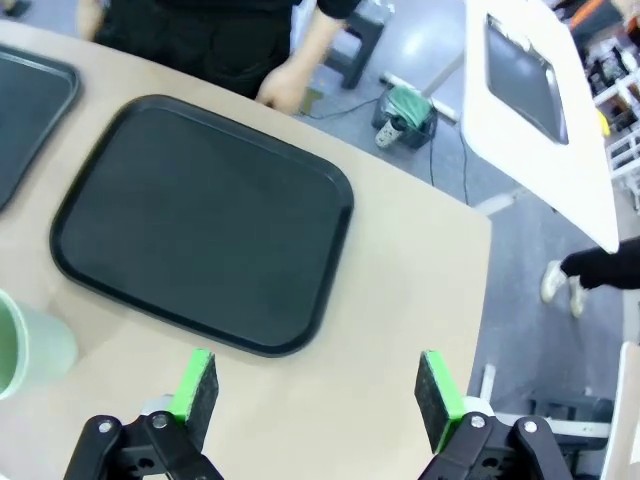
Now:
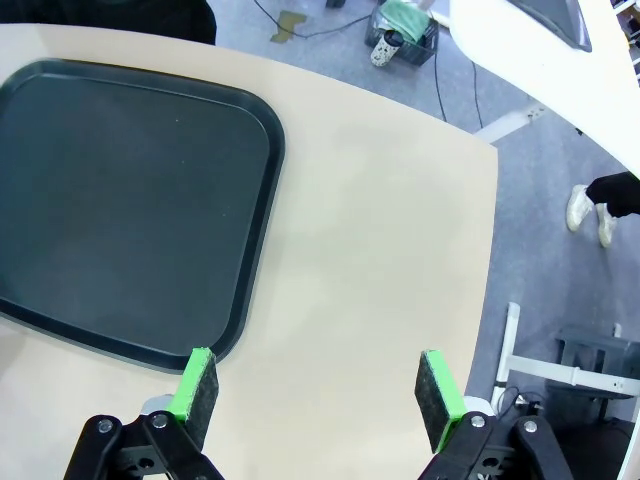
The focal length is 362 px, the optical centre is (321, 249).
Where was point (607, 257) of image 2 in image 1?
[578, 327]
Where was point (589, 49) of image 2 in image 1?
[567, 142]
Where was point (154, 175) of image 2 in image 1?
[262, 213]
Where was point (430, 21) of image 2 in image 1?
[430, 108]
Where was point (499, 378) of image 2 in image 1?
hidden
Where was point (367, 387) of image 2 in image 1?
[401, 384]
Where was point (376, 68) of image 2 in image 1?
[379, 149]
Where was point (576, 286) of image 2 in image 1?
[548, 352]
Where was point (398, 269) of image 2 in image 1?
[424, 300]
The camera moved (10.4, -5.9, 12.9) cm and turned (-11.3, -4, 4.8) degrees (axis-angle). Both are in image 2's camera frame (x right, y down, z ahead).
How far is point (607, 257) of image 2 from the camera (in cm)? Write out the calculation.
In image 1: (578, 327)
Lens distortion: too large to triangulate
Depth ≈ 161.1 cm
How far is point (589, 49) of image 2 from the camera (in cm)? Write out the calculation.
In image 1: (567, 142)
Lens distortion: too large to triangulate
Depth ≈ 49.1 cm
